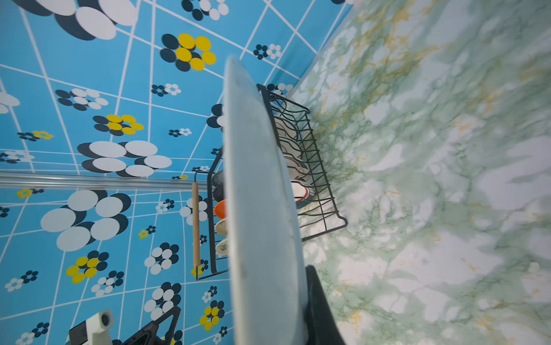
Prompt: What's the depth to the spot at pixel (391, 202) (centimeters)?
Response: 32.1 centimeters

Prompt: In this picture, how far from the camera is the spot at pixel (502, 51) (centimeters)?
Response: 23.1 centimeters

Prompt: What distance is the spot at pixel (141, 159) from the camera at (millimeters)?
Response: 731 millimeters

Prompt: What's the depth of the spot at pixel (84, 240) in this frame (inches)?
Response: 26.4 inches

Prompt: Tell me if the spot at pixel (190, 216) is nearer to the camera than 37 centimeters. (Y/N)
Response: N

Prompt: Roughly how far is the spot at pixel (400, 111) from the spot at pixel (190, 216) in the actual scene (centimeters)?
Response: 92.4 centimeters

